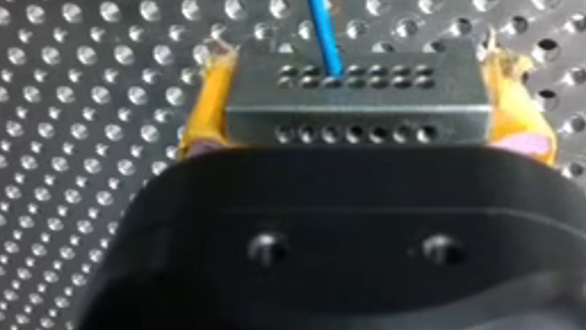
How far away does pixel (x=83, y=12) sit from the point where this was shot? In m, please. about 0.304 m
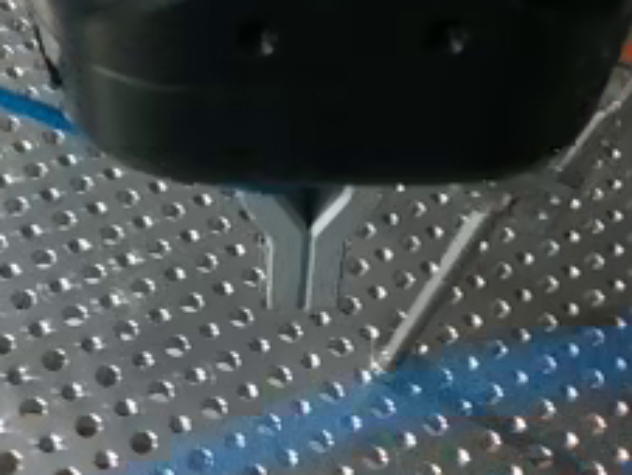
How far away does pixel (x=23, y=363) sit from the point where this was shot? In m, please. about 0.295 m
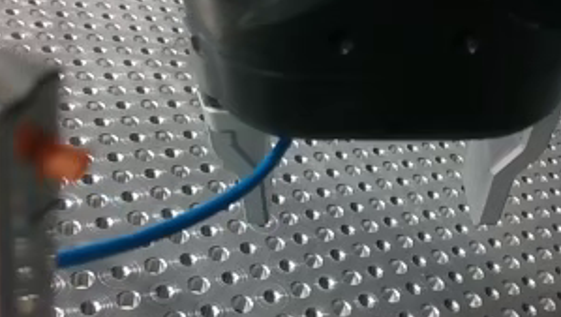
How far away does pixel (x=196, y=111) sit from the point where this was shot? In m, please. about 0.338 m
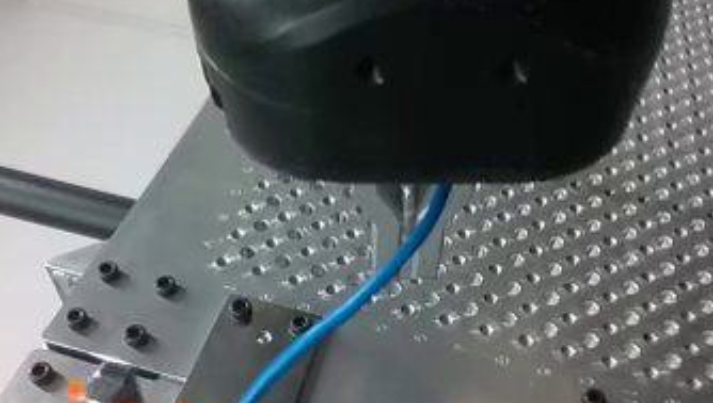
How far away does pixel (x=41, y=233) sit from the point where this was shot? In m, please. about 1.265 m
